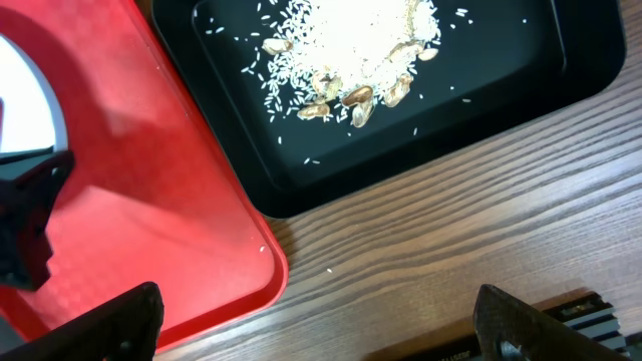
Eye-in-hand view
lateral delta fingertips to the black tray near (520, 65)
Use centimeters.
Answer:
Looks like 15.3 cm right.
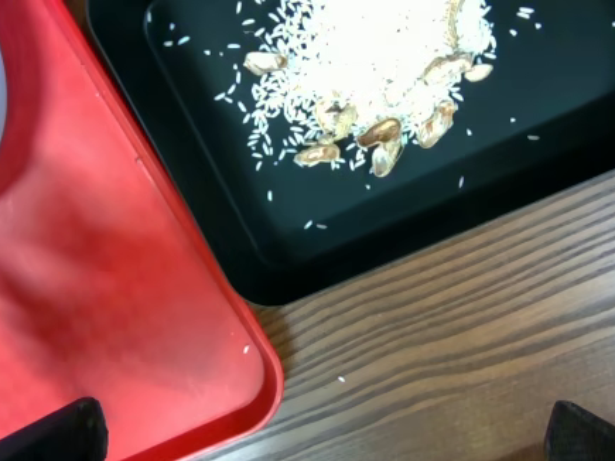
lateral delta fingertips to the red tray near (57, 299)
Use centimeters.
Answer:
Looks like 18.0 cm left.
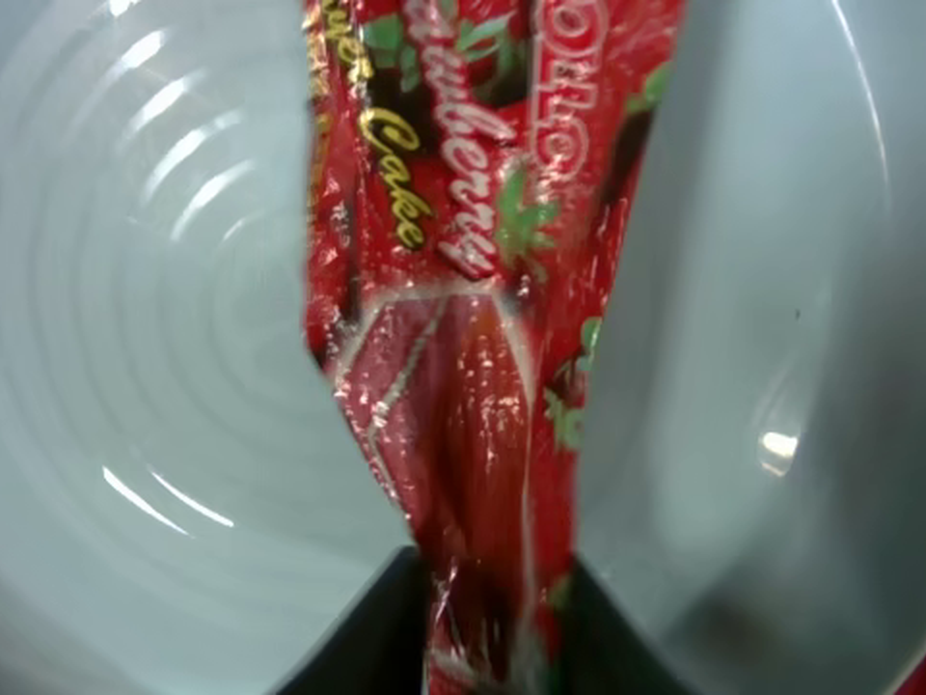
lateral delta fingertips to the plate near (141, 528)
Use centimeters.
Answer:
Looks like 5.8 cm left.
